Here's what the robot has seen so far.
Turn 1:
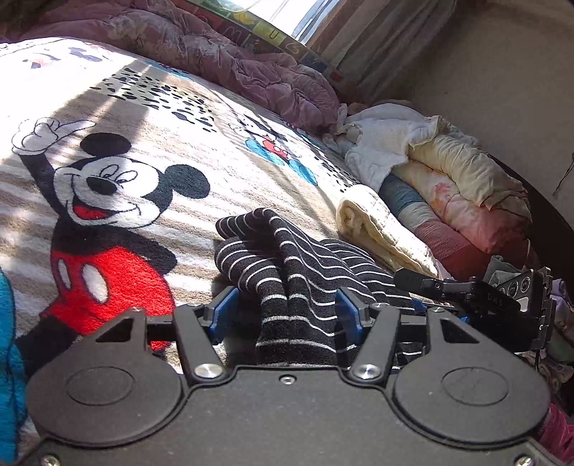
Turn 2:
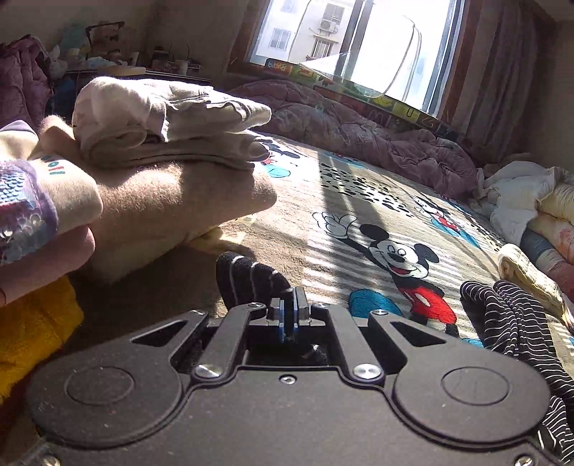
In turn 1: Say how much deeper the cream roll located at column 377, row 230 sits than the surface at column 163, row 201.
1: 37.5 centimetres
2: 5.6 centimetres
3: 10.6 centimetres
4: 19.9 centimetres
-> 4
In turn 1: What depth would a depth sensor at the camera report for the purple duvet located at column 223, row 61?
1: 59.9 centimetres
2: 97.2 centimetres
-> 2
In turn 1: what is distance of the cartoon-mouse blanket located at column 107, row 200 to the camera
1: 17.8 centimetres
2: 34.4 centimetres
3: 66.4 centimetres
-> 1
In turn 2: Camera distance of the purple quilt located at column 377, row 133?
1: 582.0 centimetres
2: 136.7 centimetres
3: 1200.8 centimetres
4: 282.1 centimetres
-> 2
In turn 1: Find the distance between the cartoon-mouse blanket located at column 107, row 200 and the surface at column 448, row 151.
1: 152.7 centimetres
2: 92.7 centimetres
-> 2
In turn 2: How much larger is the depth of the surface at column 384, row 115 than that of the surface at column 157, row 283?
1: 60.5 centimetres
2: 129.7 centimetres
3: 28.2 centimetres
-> 2
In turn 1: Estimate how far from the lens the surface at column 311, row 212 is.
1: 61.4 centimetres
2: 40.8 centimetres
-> 2
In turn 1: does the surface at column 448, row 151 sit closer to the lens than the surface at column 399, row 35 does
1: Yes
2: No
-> 1
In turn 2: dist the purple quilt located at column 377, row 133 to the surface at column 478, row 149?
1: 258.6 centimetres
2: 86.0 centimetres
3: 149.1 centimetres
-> 2
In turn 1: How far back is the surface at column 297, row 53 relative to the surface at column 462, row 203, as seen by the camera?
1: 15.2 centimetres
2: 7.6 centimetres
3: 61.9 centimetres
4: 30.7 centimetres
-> 3
